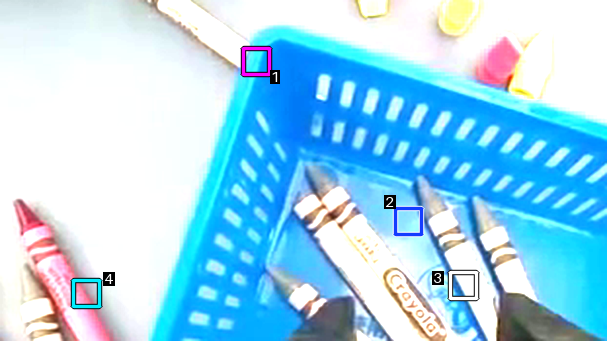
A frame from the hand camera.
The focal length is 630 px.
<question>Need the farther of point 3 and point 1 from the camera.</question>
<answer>Point 3</answer>
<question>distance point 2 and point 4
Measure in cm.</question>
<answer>10.7 centimeters</answer>
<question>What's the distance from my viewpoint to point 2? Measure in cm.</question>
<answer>21.2 centimeters</answer>
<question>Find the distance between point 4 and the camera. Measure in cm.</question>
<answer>20.8 centimeters</answer>
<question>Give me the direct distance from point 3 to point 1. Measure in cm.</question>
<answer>9.7 centimeters</answer>
